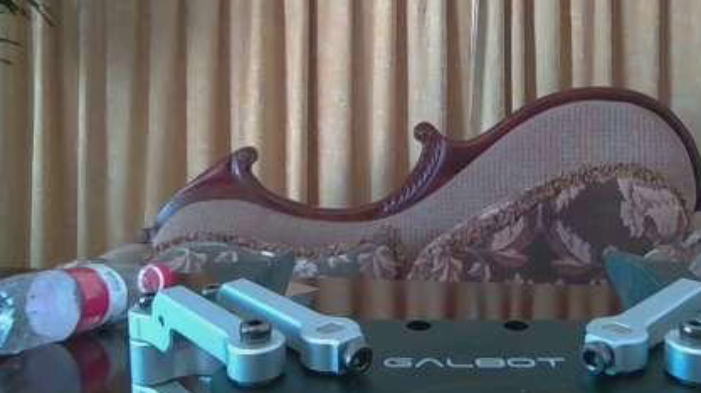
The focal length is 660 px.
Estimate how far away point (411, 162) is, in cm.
253.2
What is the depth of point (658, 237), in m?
1.609
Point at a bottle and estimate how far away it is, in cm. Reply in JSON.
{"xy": [26, 309], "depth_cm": 52.9}
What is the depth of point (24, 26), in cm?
264.7
